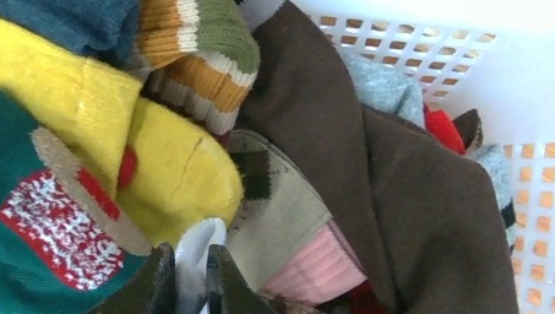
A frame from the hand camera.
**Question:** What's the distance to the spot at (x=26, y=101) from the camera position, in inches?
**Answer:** 6.5 in

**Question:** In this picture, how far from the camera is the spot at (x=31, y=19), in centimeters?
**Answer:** 15.2 cm

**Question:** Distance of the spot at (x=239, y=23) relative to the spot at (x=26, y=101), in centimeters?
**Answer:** 7.3 cm

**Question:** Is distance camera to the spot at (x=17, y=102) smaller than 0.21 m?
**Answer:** yes

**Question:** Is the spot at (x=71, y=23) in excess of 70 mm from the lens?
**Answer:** yes

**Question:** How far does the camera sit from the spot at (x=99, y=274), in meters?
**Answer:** 0.160 m

